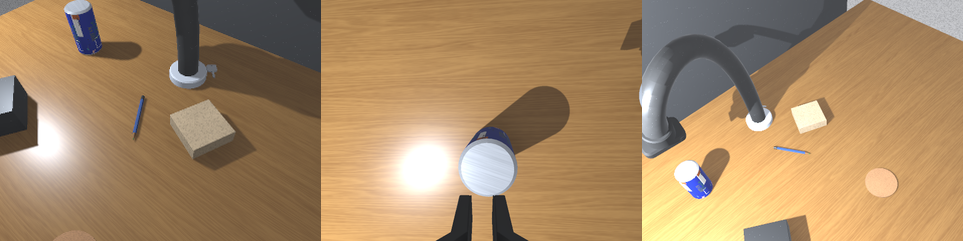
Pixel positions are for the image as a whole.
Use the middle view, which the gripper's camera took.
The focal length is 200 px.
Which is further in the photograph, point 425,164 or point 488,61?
point 425,164

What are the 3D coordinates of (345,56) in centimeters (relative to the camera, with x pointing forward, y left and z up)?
(34.6, 23.5, 11.1)

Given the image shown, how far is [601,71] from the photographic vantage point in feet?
1.032

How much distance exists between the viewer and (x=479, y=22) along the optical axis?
1.061ft

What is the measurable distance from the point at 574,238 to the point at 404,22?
464mm

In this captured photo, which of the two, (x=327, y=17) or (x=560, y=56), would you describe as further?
(x=327, y=17)

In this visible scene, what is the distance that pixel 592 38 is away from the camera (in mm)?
312

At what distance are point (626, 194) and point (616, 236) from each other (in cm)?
7.4

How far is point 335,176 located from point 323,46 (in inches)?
9.19

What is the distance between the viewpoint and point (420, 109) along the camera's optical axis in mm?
343

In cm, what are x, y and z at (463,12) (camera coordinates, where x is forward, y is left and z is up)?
(32.4, 2.9, 17.5)

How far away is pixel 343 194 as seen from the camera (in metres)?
0.368

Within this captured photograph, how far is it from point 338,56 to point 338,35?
35 millimetres

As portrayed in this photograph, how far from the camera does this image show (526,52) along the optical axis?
0.321 m

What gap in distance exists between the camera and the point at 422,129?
346mm

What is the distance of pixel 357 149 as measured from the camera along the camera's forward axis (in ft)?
1.177

